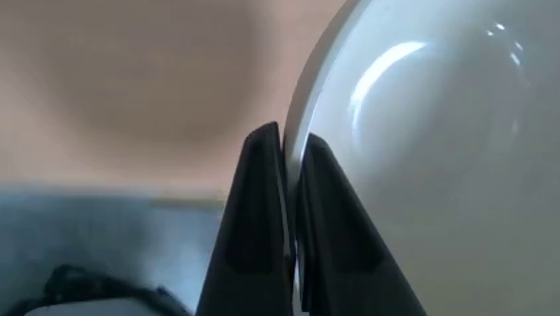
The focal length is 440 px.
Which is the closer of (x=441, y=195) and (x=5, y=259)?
(x=441, y=195)

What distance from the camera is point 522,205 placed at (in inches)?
6.96

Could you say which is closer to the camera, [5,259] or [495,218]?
[495,218]

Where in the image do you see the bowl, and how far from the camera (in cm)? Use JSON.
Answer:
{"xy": [494, 145], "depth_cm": 17.7}

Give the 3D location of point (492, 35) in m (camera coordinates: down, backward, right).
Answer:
(-0.044, -0.159, 0.076)

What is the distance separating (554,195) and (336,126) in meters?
0.093

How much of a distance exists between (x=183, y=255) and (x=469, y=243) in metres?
0.924

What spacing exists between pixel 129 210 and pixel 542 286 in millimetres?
888

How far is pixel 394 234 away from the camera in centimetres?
17.1

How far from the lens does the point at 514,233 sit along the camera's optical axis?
0.176 m

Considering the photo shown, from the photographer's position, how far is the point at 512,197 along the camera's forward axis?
0.178 metres

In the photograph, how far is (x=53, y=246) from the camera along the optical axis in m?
0.834

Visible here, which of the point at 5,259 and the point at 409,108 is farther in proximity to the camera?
the point at 5,259

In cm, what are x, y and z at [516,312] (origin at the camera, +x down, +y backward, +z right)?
(5.7, -16.3, 8.7)

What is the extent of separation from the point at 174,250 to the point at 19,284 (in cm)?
33.1

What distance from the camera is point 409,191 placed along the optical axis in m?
0.174

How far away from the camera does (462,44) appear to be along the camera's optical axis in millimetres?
160

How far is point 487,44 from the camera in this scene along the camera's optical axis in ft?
0.530
